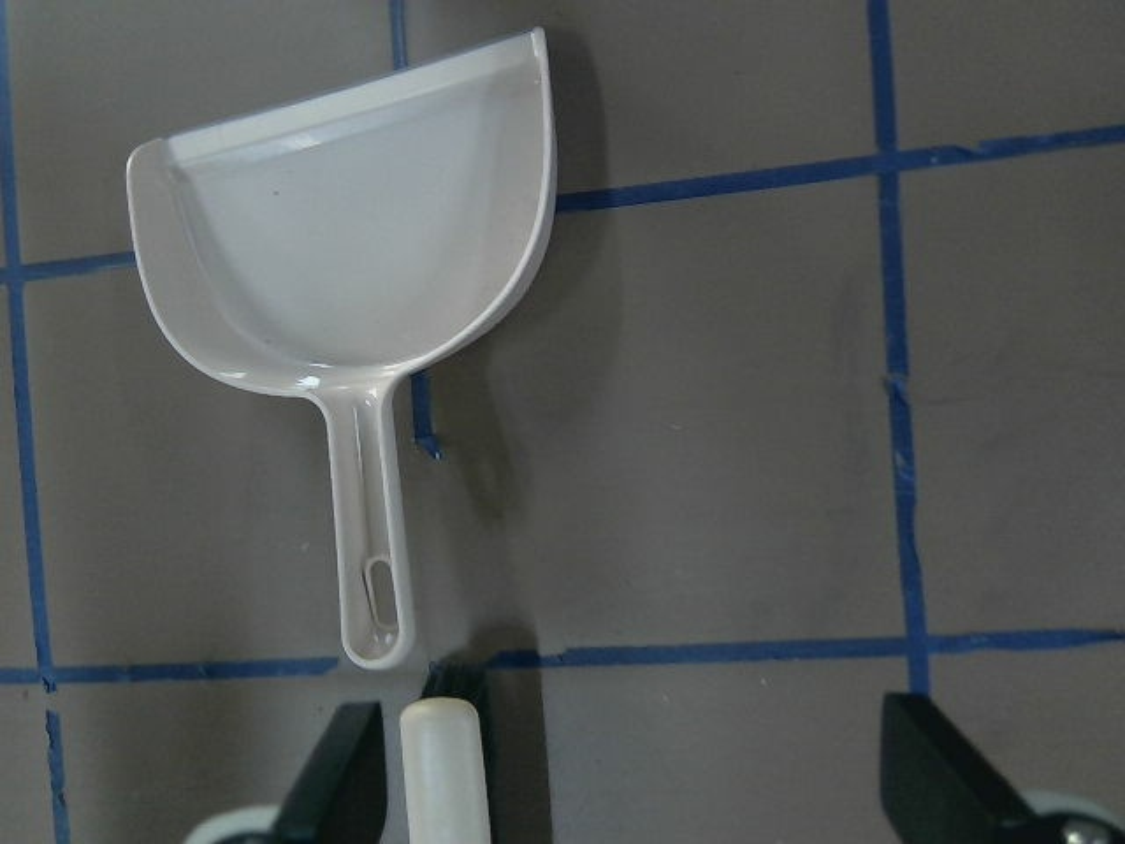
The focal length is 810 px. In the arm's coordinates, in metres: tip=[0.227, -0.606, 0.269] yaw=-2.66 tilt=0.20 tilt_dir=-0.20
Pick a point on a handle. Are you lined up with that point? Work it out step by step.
Handle: pixel (377, 605)
Where the gripper would land: (670, 548)
Offset right in the picture ≈ -0.145 m
Offset up in the picture ≈ -0.025 m
Picture right, in the arm's axes = (cos(yaw), sin(yaw)) = (cos(-2.66), sin(-2.66)) = (-0.886, -0.463)
Picture up, in the arm's axes = (-sin(yaw), cos(yaw)) = (0.463, -0.886)
Move = offset right × picture right + offset up × picture up = -0.145 × (-0.886, -0.463) + (-0.025) × (0.463, -0.886) = (0.117, 0.089) m
Goal = tip + move = (0.227, -0.606) + (0.117, 0.089) = (0.344, -0.517) m
Distance to move = √(0.117² + 0.089²) = 0.147 m
Lined up (within 0.02 m)? 0.147 ≥ 0.02, so no
